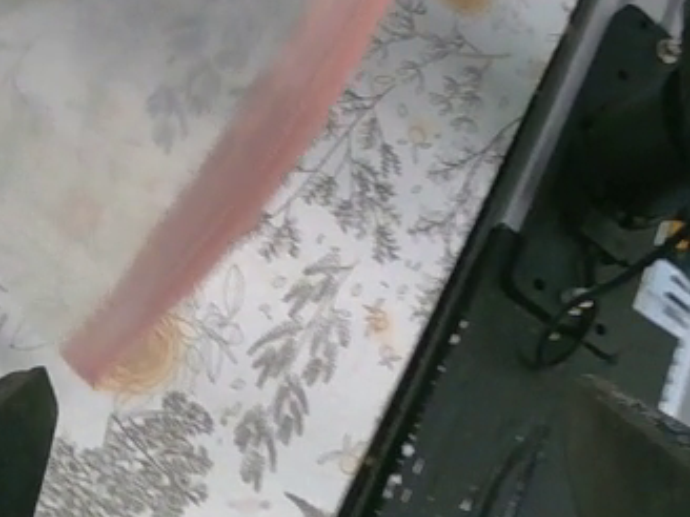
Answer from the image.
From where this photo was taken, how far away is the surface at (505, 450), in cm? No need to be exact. 41
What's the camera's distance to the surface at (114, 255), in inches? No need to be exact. 14
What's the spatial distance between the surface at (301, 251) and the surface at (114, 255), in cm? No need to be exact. 8
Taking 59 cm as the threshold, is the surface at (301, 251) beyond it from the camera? no
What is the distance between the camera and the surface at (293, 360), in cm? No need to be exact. 38
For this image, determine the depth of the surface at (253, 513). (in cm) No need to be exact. 35
